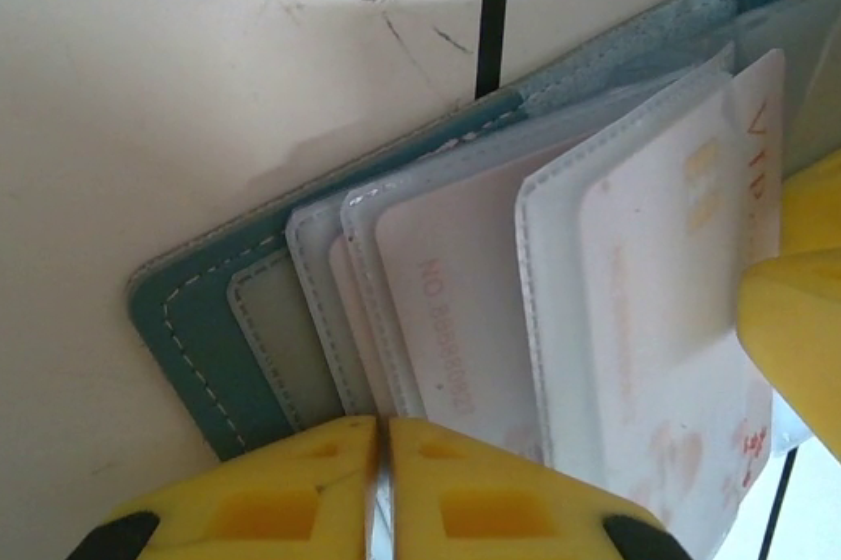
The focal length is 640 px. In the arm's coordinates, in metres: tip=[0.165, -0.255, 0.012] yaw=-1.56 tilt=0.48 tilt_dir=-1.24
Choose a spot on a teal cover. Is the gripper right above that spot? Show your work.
Teal cover: pixel (188, 322)
Spot straight below the gripper: (365, 425)
Error right in the image: about -0.025 m
Error up in the image: about 0.024 m
Image right, in the arm's axes = (cos(yaw), sin(yaw)) = (cos(-1.56), sin(-1.56)) = (0.011, -1.000)
Image up, in the arm's axes = (-sin(yaw), cos(yaw)) = (1.000, 0.011)
Move = error right * image right + error up * image up = -0.025 * (0.011, -1.000) + 0.024 * (1.000, 0.011) = (0.024, 0.025) m
Target = tip + move = (0.165, -0.255) + (0.024, 0.025) = (0.189, -0.230) m
Distance to move = sqrt(0.024^2 + 0.025^2) = 0.035 m
Lined up (within 0.02 m)? 0.035 >= 0.02, so no
